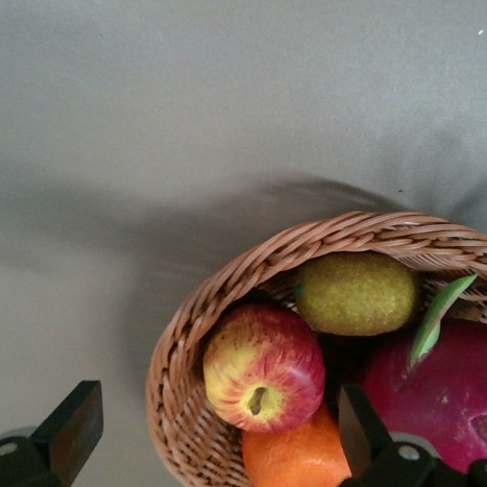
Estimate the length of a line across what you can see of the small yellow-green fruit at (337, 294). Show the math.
Actual size: about 6.6 cm
Opposite edges: (294, 294), (419, 294)
Apparent size = 419 - 294 = 125 px
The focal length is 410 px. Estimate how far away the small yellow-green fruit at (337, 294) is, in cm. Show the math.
Depth = focal length * actual size / apparent size = 410 * 6.6 / 125 = 21.6 cm
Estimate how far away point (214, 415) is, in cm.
27.4
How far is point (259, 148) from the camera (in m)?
0.24
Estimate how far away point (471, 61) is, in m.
0.22
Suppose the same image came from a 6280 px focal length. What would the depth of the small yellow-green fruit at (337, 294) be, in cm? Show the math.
Depth = focal length * actual size / apparent size = 6280 * 6.6 / 125 = 331.6 cm
